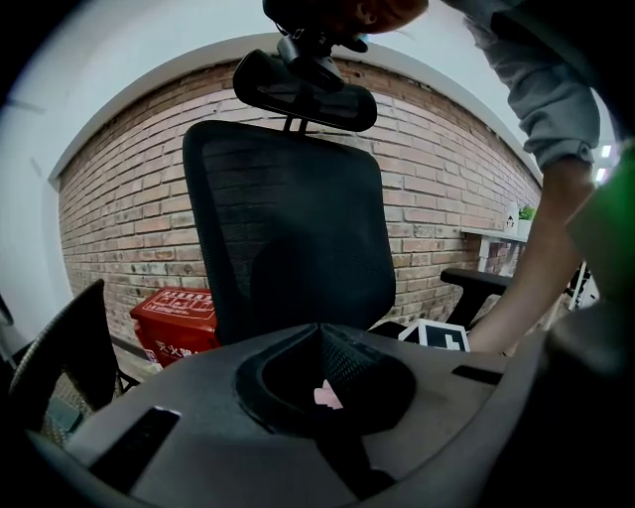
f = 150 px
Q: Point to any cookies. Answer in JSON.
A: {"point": null}
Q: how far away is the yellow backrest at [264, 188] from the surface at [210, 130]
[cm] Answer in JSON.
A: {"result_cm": null}
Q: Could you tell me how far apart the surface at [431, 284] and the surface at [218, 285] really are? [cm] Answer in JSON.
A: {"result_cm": 80.6}
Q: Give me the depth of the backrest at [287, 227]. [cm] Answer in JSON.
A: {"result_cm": 31.1}
